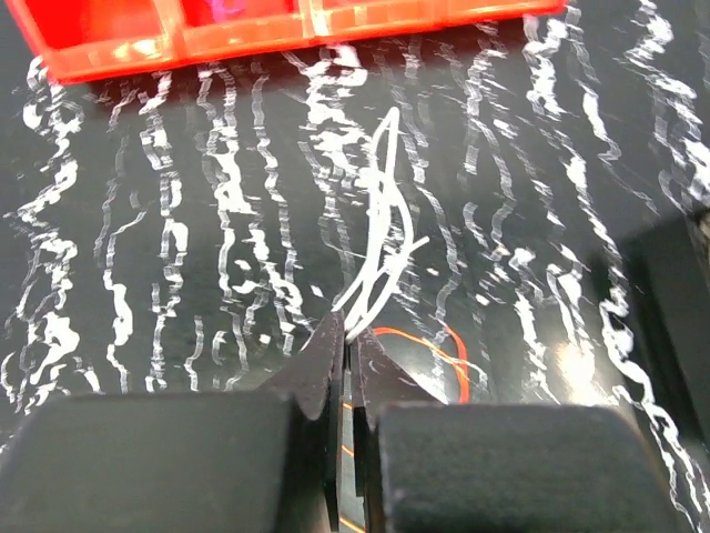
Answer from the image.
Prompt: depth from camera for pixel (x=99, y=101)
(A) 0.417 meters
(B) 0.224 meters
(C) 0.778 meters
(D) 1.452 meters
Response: (A)

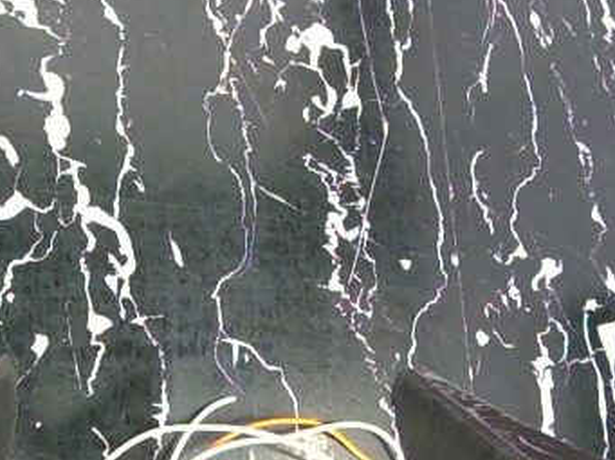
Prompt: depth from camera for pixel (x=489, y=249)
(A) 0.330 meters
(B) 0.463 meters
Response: (A)

